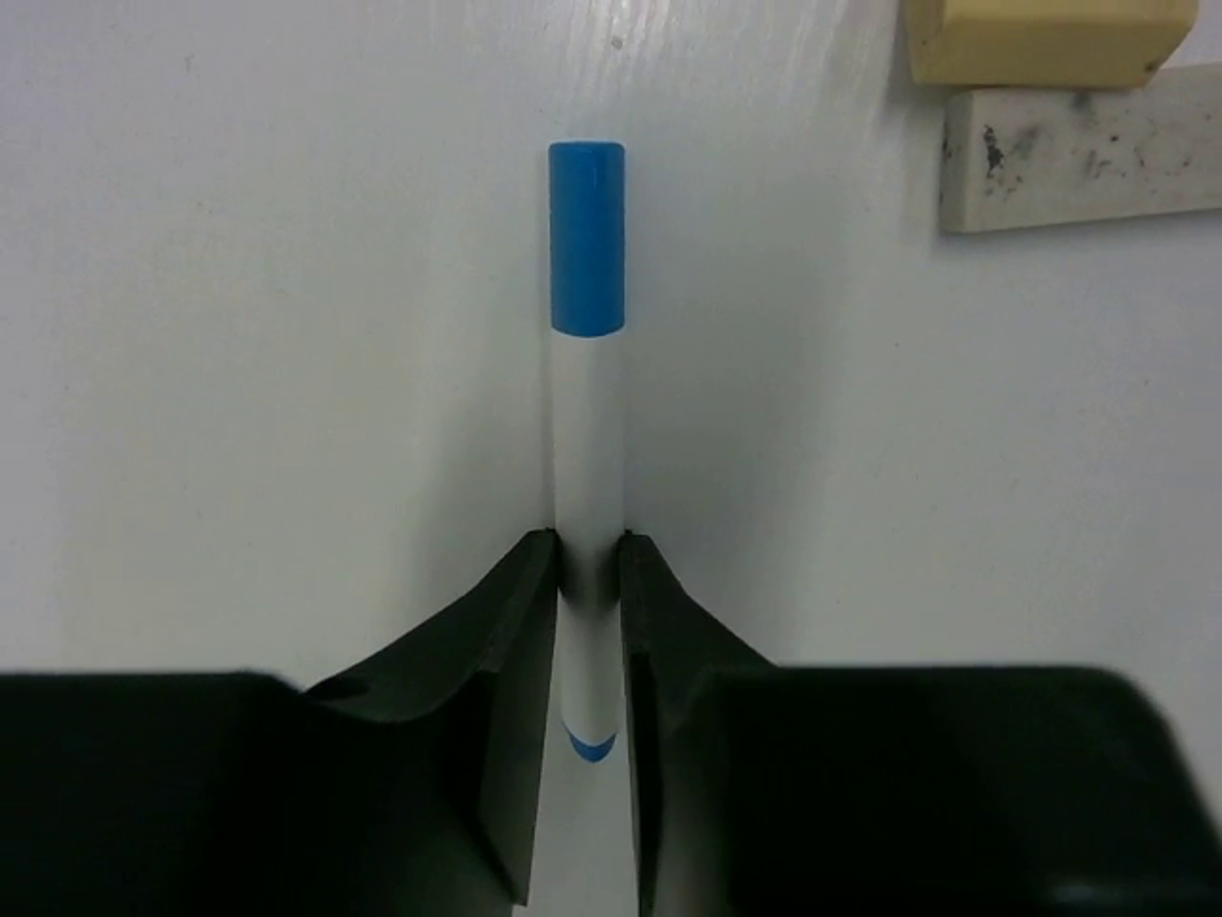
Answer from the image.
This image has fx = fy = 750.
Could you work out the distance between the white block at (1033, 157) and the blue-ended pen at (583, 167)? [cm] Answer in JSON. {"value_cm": 6.7}
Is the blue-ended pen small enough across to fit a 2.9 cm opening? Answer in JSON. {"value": true}
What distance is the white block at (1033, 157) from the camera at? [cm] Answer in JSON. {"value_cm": 11.0}
